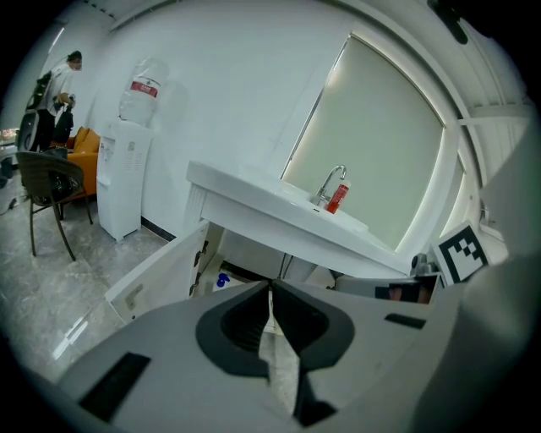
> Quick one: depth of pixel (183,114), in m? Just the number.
0.633
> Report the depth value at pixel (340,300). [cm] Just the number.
6.4
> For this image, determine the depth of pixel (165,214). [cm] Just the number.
86.1
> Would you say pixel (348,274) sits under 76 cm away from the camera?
yes
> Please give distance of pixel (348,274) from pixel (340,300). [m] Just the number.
0.439
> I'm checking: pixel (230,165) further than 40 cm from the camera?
yes
